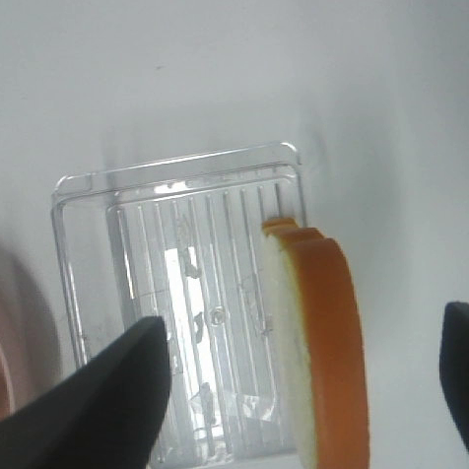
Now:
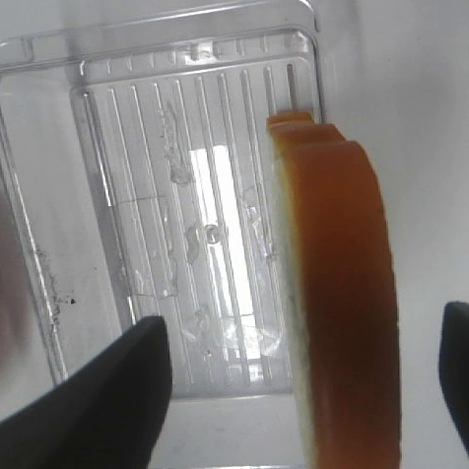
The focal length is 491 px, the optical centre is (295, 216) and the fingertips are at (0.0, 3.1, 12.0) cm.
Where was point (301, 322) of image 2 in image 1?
[303, 351]
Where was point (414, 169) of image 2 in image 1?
[374, 258]
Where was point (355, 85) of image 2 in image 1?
[325, 196]
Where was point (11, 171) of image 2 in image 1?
[68, 272]
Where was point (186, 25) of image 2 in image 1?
[200, 163]
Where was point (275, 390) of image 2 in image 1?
[270, 453]
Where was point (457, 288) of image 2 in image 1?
[410, 352]
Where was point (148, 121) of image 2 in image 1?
[167, 230]
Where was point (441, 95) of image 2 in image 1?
[391, 201]
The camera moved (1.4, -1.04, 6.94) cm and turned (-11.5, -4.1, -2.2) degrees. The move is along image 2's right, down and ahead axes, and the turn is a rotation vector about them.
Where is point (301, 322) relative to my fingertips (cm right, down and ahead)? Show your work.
Match in image 1: (303, 351)
Lens distortion: small
Without the rotation = (303, 351) rotated by (11.5, 4.1, 2.2) degrees = (334, 250)
Shift in y = 250 - 322 = -72 px
Pixels from centre = 250 - 216 = 34 px
Depth = (focal length * move down - pixels from centre * move ahead) / shift = (491 * (-1.04) - 34 * 6.94) / (-72) = (-510.64 - 235.96) / (-72) = -746.6 / (-72) = 10.4 cm
Right of the camera = (x - centre x) * depth / focal length = (301 - 295) * 10.4 / 491 = 0.1 cm
Down from the camera = (y - centre y) * depth / focal length = (322 - 216) * 10.4 / 491 = 2.2 cm
Offset = (right, down, depth) - fingertips = (0.1, 2.2, 10.4) - (0.0, 3.1, 12.0) = (0.1, -0.9, -1.6) cm
Between the fingers? maybe
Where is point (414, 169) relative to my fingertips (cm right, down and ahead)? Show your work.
Match in image 1: (374, 258)
Lens distortion: small
Without the rotation = (374, 258) rotated by (11.5, 4.1, 2.2) degrees = (411, 163)
Shift in y = 163 - 169 = -6 px, too small to triangulate
Depth: about 23.0 cm
Right of the camera = (x - centre x) * depth / focal length = (414 - 295) * 23.0 / 491 = 5.6 cm
Down from the camera = (y - centre y) * depth / focal length = (169 - 216) * 23.0 / 491 = -2.2 cm
Offset = (right, down, depth) - fingertips = (5.6, -2.2, 23.0) - (0.0, 3.1, 12.0) = (5.6, -5.3, 11.0) cm
Between the fingers? no
